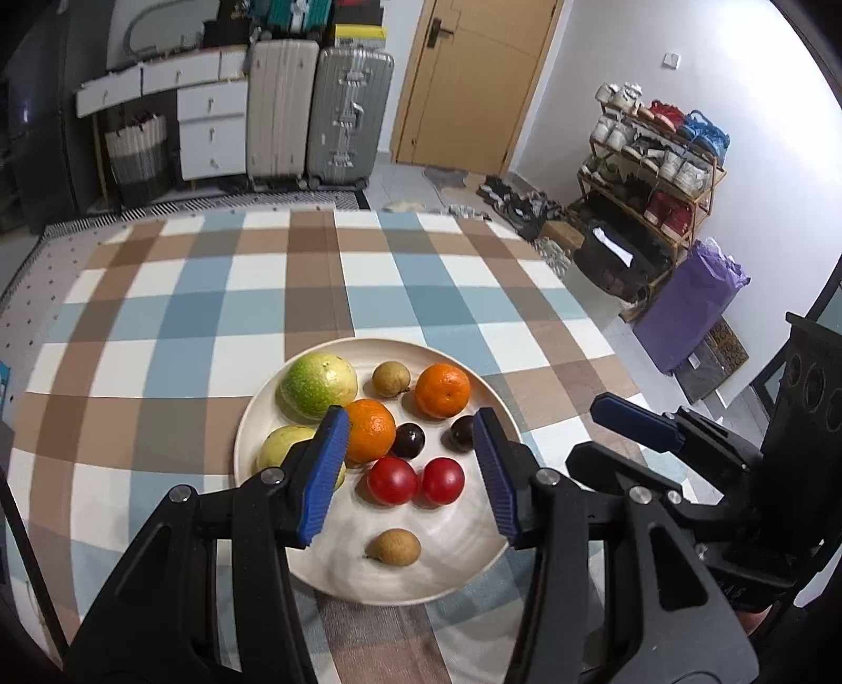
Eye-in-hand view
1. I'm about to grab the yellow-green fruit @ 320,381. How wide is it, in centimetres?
Something like 4.5 centimetres.
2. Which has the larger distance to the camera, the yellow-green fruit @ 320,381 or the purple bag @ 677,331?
The purple bag is further.
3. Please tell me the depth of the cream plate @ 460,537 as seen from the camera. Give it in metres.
Roughly 0.183 metres.
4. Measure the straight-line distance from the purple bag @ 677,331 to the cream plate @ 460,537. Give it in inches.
Just about 53.0 inches.
